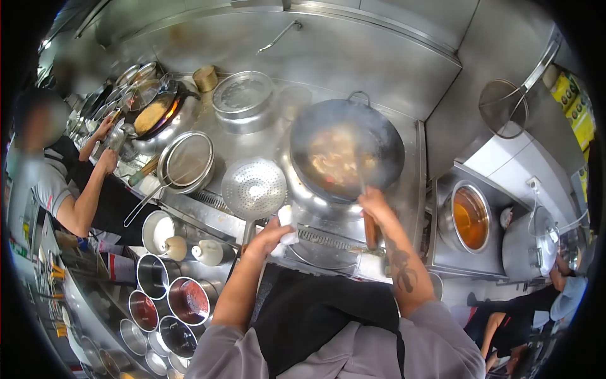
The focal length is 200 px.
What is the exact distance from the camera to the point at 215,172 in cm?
85.4

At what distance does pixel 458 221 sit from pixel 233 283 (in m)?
0.825

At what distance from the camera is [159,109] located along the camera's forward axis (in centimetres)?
84.7

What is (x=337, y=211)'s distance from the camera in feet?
2.621

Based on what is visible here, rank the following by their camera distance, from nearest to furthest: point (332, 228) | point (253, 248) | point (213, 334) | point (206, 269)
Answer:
point (213, 334) < point (253, 248) < point (206, 269) < point (332, 228)

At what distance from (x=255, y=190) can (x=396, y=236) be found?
580 mm

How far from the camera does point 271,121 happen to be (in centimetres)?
93.9

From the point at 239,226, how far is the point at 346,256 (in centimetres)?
41.5

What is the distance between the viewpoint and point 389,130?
73.4 centimetres

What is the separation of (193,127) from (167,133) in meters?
0.163

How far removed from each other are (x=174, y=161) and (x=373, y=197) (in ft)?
2.644

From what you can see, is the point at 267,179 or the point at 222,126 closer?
the point at 267,179

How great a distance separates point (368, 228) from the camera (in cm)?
45.1

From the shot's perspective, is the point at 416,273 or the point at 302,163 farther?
the point at 302,163

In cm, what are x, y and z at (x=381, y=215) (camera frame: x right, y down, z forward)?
(18.6, 7.1, 44.0)

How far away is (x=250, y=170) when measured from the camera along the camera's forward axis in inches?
31.19

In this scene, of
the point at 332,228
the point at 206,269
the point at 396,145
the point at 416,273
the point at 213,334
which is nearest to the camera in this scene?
the point at 213,334

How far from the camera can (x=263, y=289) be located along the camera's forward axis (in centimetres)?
125.7

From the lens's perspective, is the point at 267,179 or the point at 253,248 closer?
the point at 253,248

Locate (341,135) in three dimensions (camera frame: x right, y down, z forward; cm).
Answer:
(15.3, -20.0, 76.0)

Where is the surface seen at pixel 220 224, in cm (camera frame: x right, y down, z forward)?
(-33.2, 15.7, 71.6)

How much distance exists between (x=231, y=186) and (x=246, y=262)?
39.1 cm

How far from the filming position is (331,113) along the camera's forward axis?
2.340ft
